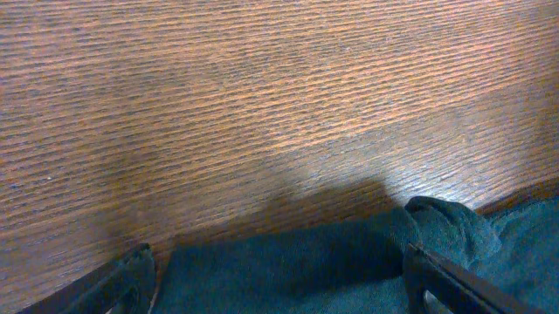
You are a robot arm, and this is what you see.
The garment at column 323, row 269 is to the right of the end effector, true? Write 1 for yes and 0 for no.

1

